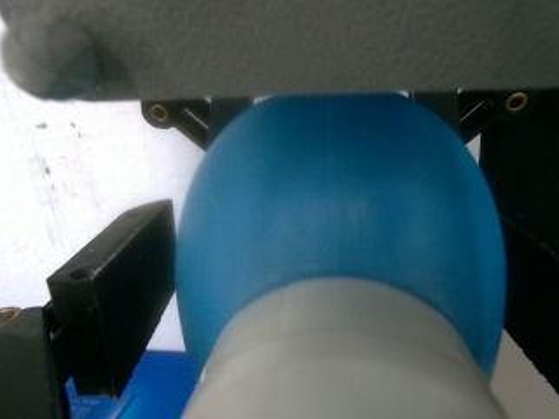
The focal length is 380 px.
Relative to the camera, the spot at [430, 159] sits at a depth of 6.8 centimetres.
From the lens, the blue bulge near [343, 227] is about 6.3 centimetres away.
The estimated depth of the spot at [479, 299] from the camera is 6.7 centimetres.
